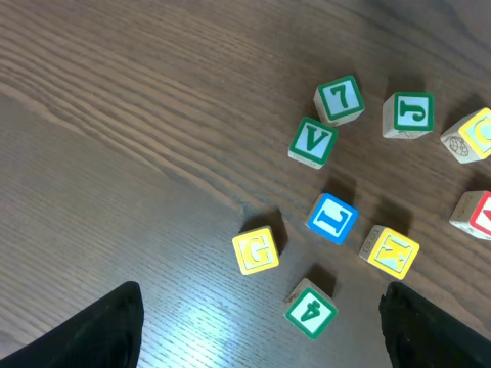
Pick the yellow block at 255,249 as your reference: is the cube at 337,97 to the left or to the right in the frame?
right

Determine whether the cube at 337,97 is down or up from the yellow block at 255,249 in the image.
up

